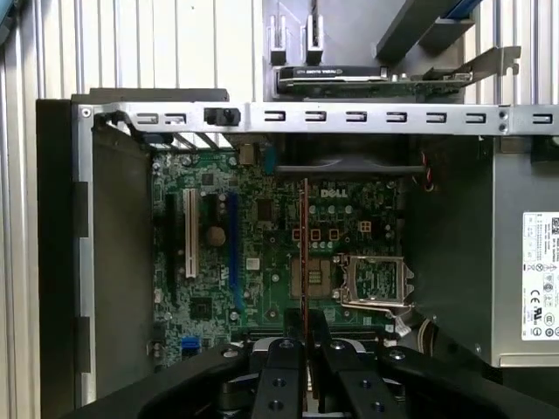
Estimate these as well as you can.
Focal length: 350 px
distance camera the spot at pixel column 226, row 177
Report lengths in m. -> The depth is 0.346 m.
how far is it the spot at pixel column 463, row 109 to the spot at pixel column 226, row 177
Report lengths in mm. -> Best guess: 222 mm.
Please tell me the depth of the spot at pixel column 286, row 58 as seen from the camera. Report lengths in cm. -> Approximately 34.0 cm.
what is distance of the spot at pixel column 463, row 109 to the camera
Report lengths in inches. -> The camera is 7.4 in from the spot at pixel column 463, row 109.
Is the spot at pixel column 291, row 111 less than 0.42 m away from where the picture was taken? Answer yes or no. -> Yes
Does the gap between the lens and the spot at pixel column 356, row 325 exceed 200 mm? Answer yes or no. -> Yes
